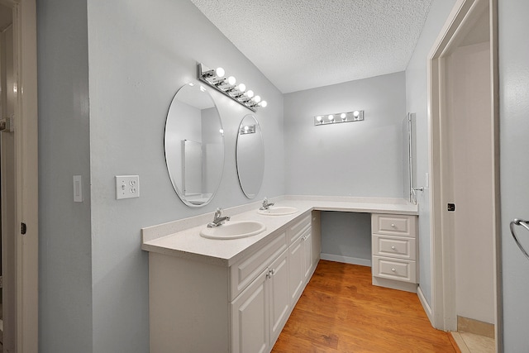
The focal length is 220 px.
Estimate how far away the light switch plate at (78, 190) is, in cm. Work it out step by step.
Endpoints: (77, 175), (78, 202)
Real size ≈ 12.7 cm
Size in pixels = √((78 − 77)² + (202 − 175)²) = 27 px
Distance from the camera = focal length × real size / size in pixels = 220 × 12.7 / 27 = 103.5 cm
